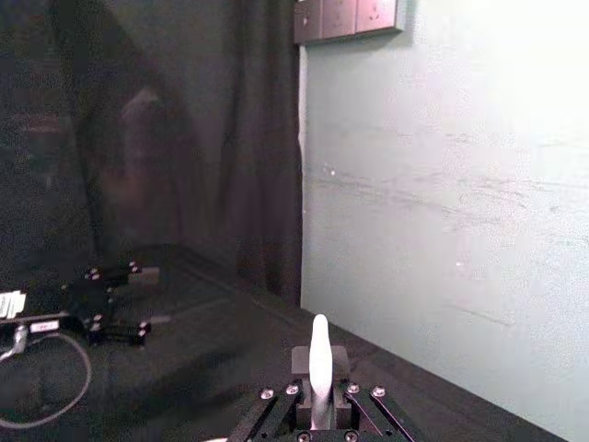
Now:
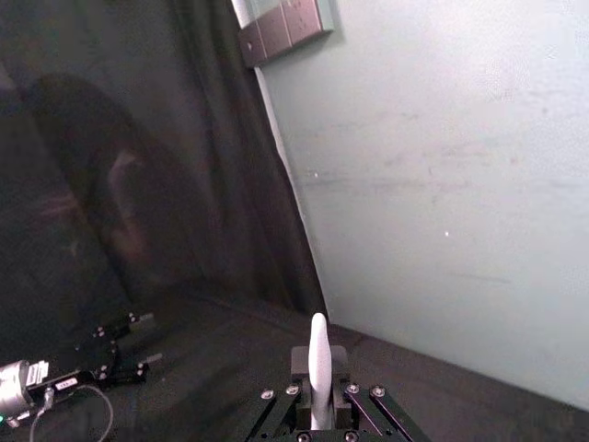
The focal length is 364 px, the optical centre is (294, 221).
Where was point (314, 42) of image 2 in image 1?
[377, 38]
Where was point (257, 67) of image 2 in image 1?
[303, 46]
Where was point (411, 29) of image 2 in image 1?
[488, 52]
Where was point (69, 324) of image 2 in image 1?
[21, 260]
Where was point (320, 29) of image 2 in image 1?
[393, 25]
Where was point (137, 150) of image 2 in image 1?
[155, 90]
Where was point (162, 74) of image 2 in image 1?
[206, 18]
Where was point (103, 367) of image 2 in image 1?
[97, 317]
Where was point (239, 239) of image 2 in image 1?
[232, 217]
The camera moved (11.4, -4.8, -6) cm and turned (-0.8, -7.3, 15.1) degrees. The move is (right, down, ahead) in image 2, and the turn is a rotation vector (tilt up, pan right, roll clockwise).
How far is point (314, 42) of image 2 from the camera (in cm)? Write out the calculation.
Match in image 1: (377, 38)
Lens distortion: small
Without the rotation = (377, 38) rotated by (0.8, 7.3, -15.1) degrees = (374, 4)
Disparity in x = 374 - 314 = 60 px
Pixels from centre = 374 - 294 = 80 px
Depth = (focal length * move right - pixels from centre * move ahead) / disparity = (364 * 11.4 - 80 * (-6)) / 60 = (4149.6 - (-480)) / 60 = 4629.6 / 60 = 77.2 cm
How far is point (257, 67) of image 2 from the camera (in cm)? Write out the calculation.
Match in image 1: (303, 46)
Lens distortion: small
Without the rotation = (303, 46) rotated by (0.8, 7.3, -15.1) degrees = (302, 37)
Disparity in x = 302 - 257 = 45 px
Pixels from centre = 302 - 294 = 8 px
Depth = (focal length * move right - pixels from centre * move ahead) / disparity = (364 * 11.4 - 8 * (-6)) / 45 = (4149.6 - (-48)) / 45 = 4197.6 / 45 = 93.3 cm
